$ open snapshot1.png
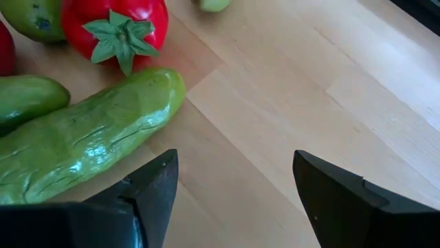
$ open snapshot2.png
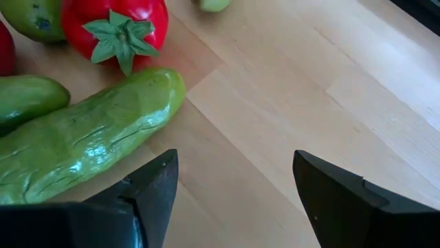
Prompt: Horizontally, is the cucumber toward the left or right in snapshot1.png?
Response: left

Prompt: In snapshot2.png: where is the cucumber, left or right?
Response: left

